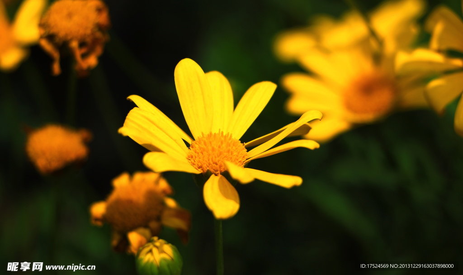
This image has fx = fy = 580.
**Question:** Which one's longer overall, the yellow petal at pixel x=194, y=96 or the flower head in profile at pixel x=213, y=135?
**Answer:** The flower head in profile.

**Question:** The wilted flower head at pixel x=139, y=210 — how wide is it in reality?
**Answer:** 2.8 cm.

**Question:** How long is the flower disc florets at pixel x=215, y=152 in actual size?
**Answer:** 1.6 cm.

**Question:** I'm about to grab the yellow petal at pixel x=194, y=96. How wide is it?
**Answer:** 0.9 cm.

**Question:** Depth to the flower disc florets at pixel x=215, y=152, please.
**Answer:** 15.3 cm.

